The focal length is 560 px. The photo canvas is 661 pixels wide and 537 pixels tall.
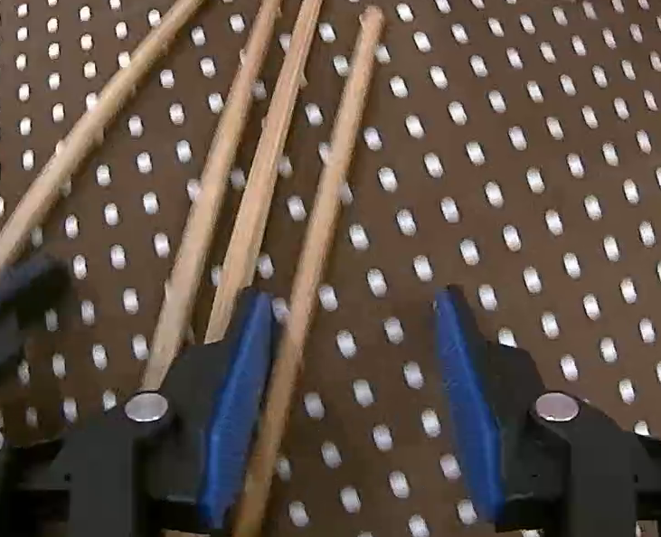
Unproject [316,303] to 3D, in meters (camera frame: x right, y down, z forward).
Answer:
(-0.003, 0.008, 0.128)

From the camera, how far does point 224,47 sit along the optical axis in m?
0.144

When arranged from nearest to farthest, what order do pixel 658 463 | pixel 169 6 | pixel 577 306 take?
pixel 658 463, pixel 577 306, pixel 169 6

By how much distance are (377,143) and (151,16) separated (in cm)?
7.9

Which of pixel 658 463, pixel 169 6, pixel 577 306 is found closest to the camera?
pixel 658 463

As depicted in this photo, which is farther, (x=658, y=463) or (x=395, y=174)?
(x=395, y=174)

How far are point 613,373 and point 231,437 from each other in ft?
0.303

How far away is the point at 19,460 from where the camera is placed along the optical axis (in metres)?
0.070

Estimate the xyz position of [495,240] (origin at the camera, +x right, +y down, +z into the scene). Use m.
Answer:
(0.040, -0.006, 0.130)

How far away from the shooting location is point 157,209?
0.441ft

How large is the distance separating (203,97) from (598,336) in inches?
4.65

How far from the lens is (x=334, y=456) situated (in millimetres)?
121

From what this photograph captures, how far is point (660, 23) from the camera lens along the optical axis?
144 mm

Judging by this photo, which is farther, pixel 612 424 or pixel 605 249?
pixel 605 249

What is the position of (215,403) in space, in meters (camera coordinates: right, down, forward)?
(-0.017, 0.021, 0.082)

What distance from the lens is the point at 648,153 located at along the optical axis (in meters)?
0.133

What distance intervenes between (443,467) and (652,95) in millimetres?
117

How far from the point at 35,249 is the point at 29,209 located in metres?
0.011

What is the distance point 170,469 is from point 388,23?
0.125 m

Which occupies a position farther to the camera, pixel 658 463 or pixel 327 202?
pixel 327 202

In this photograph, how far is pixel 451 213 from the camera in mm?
133

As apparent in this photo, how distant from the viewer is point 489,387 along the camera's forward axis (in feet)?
0.277

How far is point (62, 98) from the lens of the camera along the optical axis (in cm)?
14.2
